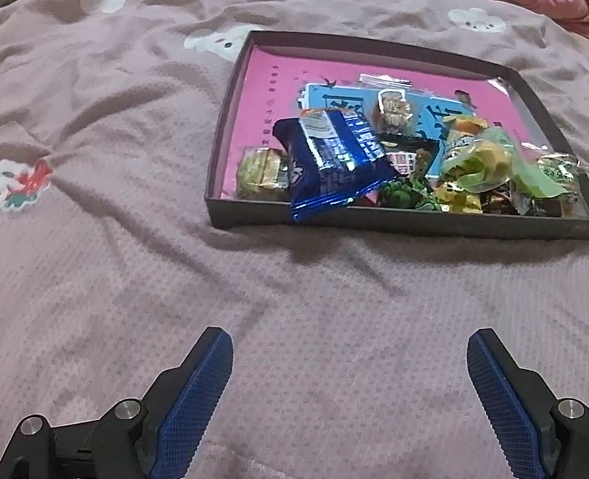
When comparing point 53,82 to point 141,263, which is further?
point 53,82

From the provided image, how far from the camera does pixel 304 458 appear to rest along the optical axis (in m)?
0.160

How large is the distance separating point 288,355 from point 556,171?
25.0cm

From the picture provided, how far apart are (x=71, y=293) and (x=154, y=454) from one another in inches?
6.57

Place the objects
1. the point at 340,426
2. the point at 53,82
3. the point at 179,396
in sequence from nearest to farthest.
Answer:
the point at 179,396 → the point at 340,426 → the point at 53,82

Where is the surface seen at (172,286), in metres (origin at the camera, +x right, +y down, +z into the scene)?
(-0.068, 0.026, 0.198)

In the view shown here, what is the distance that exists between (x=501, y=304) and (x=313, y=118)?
0.552ft

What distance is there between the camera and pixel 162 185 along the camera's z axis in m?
0.245

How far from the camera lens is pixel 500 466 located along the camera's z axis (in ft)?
0.490

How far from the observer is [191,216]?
21.8 centimetres

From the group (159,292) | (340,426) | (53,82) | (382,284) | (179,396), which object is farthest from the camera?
(53,82)

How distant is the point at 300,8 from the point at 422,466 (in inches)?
18.88

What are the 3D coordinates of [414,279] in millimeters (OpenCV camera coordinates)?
(74, 25, 220)

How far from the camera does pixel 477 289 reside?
0.716ft

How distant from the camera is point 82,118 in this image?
274 mm

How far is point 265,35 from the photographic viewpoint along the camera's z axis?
335 millimetres

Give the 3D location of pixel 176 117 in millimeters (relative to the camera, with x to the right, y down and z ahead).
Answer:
(-100, -98, 285)

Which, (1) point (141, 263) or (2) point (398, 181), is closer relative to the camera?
(1) point (141, 263)

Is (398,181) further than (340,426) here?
Yes

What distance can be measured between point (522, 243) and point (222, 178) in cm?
22.1

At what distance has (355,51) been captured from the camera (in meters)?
0.349

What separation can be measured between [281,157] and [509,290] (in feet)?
0.580

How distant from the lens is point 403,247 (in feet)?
0.739
